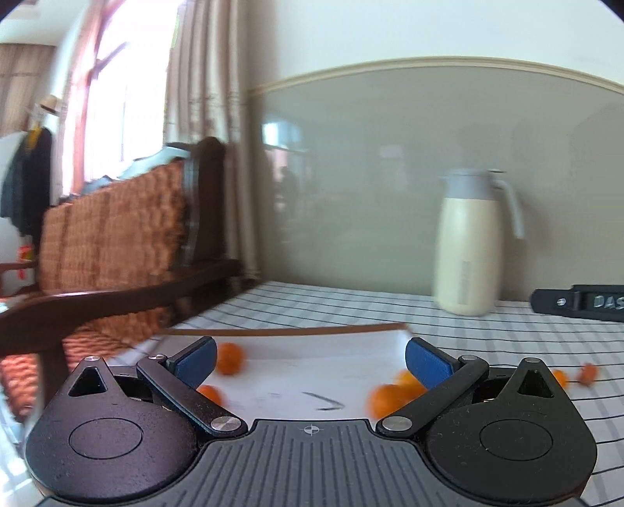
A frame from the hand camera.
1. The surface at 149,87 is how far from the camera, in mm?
approx. 1041 mm
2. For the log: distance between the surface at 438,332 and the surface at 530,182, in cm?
approx. 40.8 cm
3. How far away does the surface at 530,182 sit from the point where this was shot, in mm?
approx. 491 mm
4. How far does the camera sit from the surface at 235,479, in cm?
approx. 4.3 cm
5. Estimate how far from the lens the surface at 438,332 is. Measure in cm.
approx. 44.0 cm
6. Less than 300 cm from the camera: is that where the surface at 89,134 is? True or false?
true
